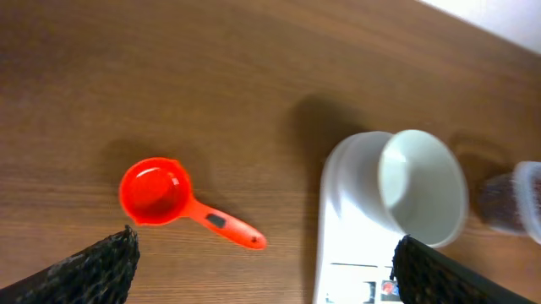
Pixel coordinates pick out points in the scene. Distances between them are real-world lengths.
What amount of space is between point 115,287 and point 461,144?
52.7 centimetres

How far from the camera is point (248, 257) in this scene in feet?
0.94

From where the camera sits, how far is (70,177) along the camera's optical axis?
24.5 cm

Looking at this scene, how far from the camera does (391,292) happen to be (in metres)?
0.32

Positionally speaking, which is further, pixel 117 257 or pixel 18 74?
pixel 18 74

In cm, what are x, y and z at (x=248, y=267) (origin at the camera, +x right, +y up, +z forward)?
(-2.2, -11.9, 28.3)

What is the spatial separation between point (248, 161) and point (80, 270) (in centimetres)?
24.5

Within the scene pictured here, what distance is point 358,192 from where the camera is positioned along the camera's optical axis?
29.8cm

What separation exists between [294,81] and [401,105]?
0.18 metres

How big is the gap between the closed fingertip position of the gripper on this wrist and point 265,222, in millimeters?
210

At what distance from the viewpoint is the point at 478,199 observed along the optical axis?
1.429 ft

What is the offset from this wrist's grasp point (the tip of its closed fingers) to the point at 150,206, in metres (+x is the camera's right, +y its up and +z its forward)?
(-0.112, -0.017, 0.162)

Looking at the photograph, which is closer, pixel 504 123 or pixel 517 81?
pixel 504 123

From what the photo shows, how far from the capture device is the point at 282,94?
350mm

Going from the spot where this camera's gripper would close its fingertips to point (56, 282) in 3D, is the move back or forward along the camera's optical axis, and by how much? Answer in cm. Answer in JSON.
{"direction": "back", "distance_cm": 3.5}

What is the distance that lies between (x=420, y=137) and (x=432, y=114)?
0.18 meters

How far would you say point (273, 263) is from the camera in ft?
0.96

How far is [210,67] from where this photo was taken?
32.2 cm

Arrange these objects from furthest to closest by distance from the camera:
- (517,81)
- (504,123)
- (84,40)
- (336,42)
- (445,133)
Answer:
(517,81)
(504,123)
(445,133)
(336,42)
(84,40)

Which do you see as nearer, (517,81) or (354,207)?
(354,207)

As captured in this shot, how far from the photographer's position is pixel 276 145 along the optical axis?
32.9cm

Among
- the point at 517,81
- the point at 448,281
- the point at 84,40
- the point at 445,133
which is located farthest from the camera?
the point at 517,81

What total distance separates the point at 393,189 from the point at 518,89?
48.1 centimetres

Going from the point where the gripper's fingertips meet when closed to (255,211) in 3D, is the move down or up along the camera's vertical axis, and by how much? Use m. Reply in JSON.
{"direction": "down", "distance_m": 0.031}

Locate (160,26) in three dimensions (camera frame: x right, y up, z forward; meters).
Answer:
(-0.126, 0.144, 0.312)

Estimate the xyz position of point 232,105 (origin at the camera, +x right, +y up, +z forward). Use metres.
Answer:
(-0.045, 0.054, 0.320)

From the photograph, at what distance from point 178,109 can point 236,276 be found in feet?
0.61
